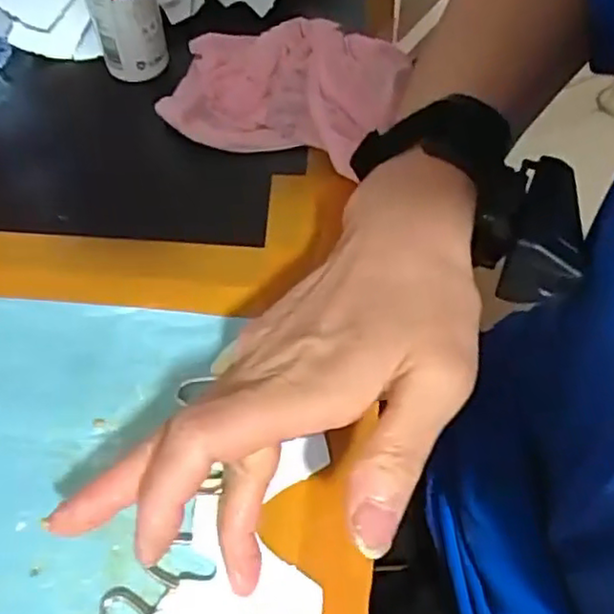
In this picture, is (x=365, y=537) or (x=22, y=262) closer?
(x=365, y=537)

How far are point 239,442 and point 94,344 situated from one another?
0.132 meters

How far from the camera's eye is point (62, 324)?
1.038ft

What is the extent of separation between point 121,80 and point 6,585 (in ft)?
0.951

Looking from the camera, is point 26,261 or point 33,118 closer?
point 26,261

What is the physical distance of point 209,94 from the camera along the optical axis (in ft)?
1.258

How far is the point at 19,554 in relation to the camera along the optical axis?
0.265m

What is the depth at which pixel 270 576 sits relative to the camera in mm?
257

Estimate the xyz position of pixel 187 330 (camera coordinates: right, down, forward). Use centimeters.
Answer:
(-5.8, 1.1, 31.6)

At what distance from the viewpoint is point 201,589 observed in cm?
25.4

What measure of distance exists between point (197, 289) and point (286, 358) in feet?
0.383

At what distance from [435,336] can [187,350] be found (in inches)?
5.20

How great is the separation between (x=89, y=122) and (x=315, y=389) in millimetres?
281

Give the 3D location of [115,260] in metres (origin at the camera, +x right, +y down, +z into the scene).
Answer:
(-0.099, -0.024, 0.336)

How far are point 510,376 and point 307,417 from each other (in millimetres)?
153

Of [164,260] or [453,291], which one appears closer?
[453,291]

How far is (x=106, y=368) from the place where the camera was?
12.05 inches

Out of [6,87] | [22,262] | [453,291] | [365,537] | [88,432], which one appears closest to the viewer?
[365,537]

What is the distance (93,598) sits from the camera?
0.257 metres

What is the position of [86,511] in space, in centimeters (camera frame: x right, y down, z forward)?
(-7.8, 7.2, 23.1)

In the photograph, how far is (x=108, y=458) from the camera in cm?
28.5

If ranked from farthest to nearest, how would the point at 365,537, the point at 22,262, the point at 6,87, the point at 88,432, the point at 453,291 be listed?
the point at 6,87 > the point at 22,262 > the point at 88,432 > the point at 453,291 > the point at 365,537

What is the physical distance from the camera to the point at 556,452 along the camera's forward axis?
303 millimetres
